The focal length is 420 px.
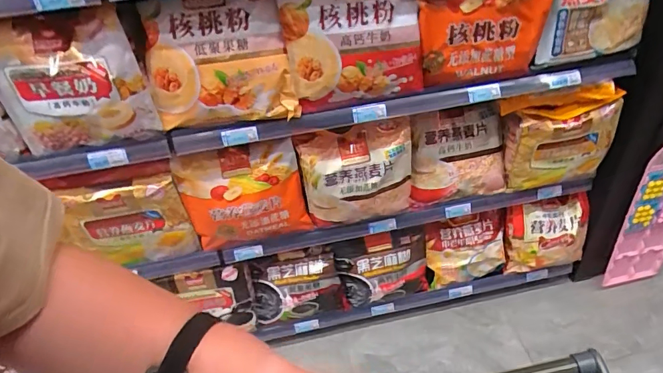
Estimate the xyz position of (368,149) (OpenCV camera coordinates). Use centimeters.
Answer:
(10.1, -10.0, 113.7)

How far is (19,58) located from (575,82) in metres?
1.246

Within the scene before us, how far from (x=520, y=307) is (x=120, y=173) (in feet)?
4.549

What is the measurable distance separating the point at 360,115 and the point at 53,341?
0.787 meters

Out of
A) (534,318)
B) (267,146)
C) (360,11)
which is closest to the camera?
(360,11)

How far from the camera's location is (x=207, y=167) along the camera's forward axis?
1.131m

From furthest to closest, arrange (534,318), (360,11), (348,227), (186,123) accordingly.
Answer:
1. (534,318)
2. (348,227)
3. (186,123)
4. (360,11)

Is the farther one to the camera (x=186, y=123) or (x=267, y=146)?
(x=267, y=146)

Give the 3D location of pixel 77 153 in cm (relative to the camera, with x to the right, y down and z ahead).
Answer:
(-58.6, -7.8, 101.8)

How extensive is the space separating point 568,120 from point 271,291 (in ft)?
3.386

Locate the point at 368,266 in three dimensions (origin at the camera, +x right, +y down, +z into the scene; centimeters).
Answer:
(12.4, 26.1, 137.1)

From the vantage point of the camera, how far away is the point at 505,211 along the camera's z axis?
130.5cm

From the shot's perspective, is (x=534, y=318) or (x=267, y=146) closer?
(x=267, y=146)

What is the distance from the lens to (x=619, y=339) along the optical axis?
4.526ft

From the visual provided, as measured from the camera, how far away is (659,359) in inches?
50.77

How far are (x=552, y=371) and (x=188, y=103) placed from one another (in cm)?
85.5

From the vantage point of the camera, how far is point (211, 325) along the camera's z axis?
39.2cm

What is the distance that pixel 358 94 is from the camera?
0.981m

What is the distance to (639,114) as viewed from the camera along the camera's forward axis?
1.104 meters

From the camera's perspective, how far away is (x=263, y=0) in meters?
0.895

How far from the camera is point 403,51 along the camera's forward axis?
930 millimetres

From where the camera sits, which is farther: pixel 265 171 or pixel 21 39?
pixel 265 171

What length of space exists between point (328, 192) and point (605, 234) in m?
0.959
